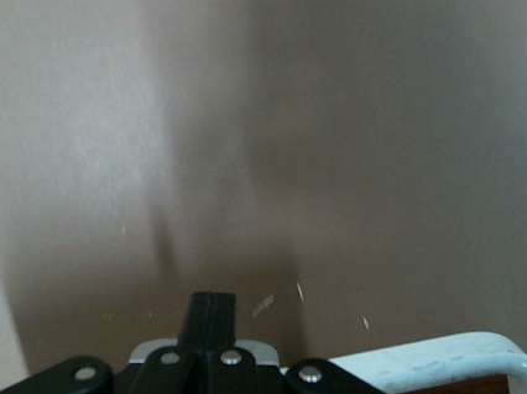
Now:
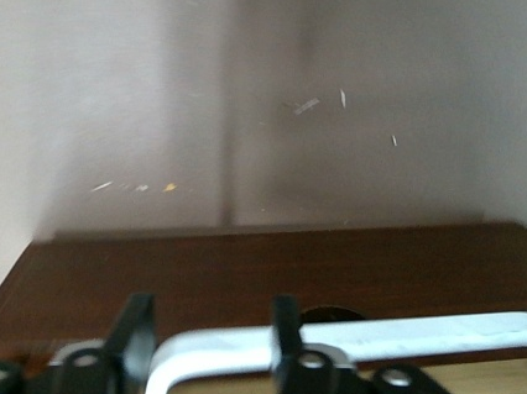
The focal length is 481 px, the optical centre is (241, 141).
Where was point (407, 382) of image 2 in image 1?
on the gripper
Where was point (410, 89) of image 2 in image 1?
[371, 269]
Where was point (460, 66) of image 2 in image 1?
[421, 235]
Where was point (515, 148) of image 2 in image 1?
[504, 307]
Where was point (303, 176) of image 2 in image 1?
hidden
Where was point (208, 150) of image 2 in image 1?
hidden
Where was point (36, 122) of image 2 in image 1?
out of view
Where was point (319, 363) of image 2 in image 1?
on the gripper
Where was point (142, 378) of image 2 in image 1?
on the gripper
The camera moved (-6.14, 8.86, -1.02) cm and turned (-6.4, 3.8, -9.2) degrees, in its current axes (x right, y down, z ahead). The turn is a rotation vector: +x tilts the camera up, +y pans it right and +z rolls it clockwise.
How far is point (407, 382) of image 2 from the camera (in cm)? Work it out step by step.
In image 1: it moves with the camera, so can't triangulate
Depth ≈ 10.5 cm
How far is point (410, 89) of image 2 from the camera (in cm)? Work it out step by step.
In image 1: (371, 269)
Lens distortion: small
Corrected for the turn = (371, 269) rotated by (6.4, -3.8, 9.2) degrees = (318, 227)
Disparity in y = 227 − 89 = 138 px
Pixels from centre = 227 − 141 = 86 px
Depth = (focal length × move down − pixels from centre × move ahead) ÷ disparity = (481 × 8.86 − 86 × (-1.02)) ÷ 138 = (4261.66 − (-87.72)) ÷ 138 = 4349.38 ÷ 138 = 31.5 cm
